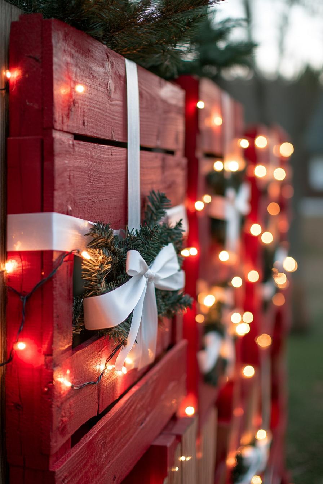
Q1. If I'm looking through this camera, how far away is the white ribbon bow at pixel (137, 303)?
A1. 115.4 cm

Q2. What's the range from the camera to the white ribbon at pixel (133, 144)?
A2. 122.2 cm

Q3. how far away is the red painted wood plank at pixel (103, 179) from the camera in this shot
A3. 113.4 cm

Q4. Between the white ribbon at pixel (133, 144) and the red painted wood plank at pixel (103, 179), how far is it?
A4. 11.7 cm

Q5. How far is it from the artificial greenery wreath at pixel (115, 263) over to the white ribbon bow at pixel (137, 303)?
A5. 7.6 cm

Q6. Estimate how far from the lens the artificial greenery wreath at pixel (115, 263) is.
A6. 113.1 cm

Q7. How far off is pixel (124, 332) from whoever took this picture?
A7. 112.9 cm

